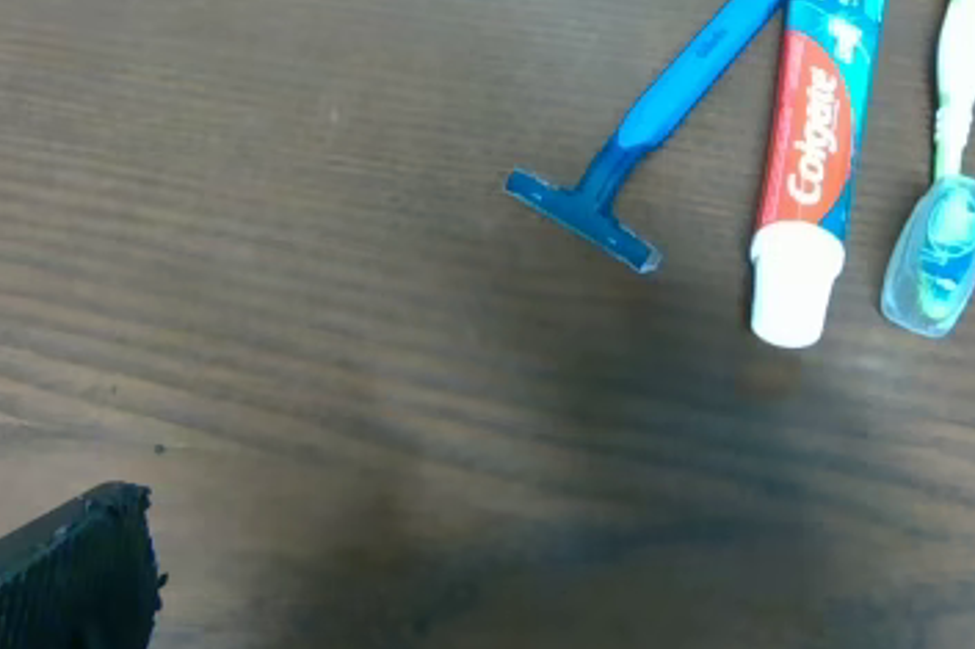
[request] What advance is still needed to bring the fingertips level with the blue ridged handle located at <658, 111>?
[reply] around 15.0 cm
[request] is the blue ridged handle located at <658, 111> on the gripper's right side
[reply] yes
